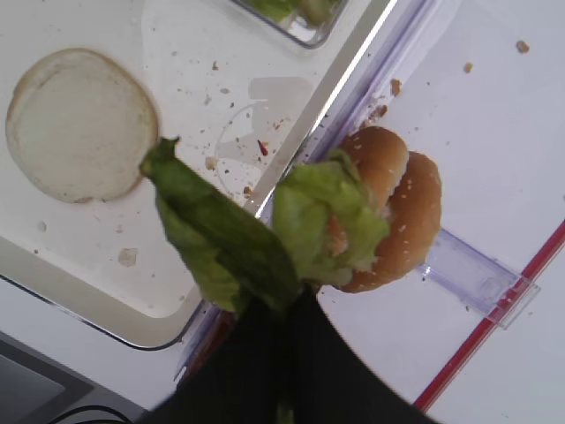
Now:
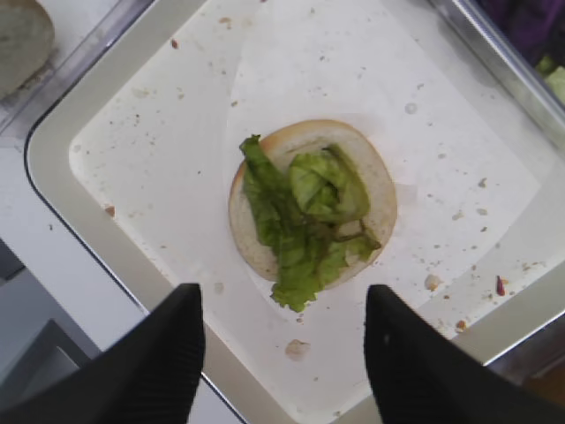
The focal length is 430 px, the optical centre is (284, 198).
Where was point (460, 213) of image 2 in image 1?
[208, 97]
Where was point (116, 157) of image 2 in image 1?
out of view
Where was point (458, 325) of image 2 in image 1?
[245, 191]
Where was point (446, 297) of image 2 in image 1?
[226, 171]
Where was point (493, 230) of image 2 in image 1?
[240, 104]
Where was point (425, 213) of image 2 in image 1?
[182, 106]
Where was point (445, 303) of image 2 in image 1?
[227, 177]
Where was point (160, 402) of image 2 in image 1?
on the gripper
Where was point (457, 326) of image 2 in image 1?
[244, 192]
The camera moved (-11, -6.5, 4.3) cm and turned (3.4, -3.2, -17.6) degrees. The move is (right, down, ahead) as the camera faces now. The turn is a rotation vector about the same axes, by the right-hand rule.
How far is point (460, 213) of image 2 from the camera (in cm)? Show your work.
Same point in image 1: (208, 97)
Lens distortion: small
Without the rotation = (208, 97) rotated by (-3.4, 3.2, 17.6) degrees = (262, 110)
Shift in x = 262 - 460 = -198 px
Pixels from centre = 262 - 284 = -22 px
Depth = (focal length * move right - pixels from centre * move ahead) / shift = (430 * (-11) - (-22) * 4.3) / (-198) = (-4730 - (-94.6)) / (-198) = -4635.4 / (-198) = 23.4 cm
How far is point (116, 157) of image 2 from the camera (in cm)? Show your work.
Same point in image 1: out of view, so can't triangulate
Depth by eye ~ 25.6 cm
